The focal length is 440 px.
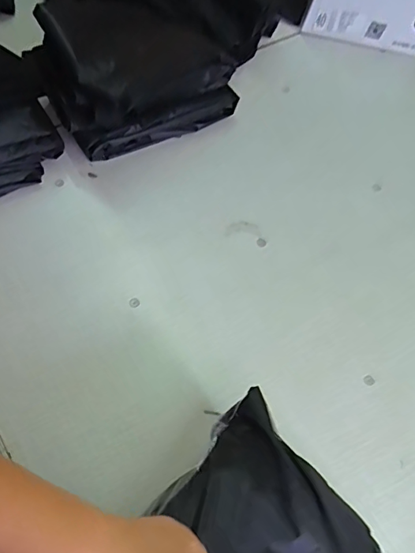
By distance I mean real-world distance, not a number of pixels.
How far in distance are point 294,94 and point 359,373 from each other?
0.538 m

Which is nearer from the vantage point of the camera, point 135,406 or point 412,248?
point 135,406

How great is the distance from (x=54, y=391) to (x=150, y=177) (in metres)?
0.377

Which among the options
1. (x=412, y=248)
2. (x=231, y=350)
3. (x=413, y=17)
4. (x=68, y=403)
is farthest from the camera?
(x=413, y=17)

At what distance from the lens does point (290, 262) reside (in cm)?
71.6

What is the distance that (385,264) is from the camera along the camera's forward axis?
74.3 centimetres

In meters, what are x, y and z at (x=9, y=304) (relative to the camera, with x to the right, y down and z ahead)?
(-0.278, 0.041, 0.577)

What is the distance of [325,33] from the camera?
102.6 cm

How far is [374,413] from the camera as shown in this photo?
60.0 cm

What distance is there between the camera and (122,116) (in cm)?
68.0

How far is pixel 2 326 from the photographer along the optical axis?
560 millimetres

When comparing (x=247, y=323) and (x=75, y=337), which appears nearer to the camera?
(x=75, y=337)

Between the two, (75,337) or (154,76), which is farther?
(154,76)

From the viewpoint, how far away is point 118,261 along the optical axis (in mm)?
643

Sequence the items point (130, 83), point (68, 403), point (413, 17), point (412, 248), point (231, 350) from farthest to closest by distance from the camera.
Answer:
1. point (413, 17)
2. point (412, 248)
3. point (130, 83)
4. point (231, 350)
5. point (68, 403)

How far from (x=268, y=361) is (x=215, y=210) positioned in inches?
9.96

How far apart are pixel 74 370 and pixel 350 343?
1.248 feet

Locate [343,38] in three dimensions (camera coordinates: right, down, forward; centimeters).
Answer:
(24.0, -43.8, 102.5)

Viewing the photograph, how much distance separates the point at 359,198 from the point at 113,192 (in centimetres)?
39.1

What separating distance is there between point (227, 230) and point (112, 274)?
0.192 m

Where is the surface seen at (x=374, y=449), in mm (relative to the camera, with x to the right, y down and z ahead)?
(202, 223, 571)

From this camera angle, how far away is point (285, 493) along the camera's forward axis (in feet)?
1.430

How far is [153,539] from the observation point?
0.295 meters
